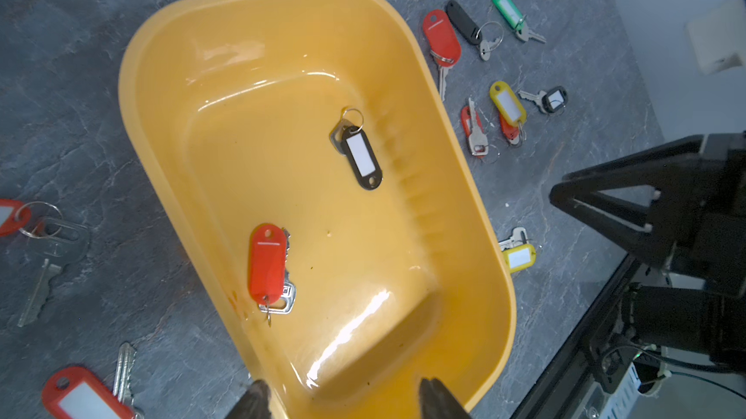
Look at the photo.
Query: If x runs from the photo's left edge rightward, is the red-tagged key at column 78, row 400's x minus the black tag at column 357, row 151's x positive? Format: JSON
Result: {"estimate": "no"}
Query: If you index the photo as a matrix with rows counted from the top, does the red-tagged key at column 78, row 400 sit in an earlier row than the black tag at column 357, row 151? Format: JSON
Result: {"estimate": "no"}
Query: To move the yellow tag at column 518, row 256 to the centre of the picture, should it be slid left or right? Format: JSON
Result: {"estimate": "left"}
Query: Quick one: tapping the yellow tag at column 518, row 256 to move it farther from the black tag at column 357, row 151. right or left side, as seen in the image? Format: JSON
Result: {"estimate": "left"}
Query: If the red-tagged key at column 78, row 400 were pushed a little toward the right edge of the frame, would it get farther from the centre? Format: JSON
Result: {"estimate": "no"}
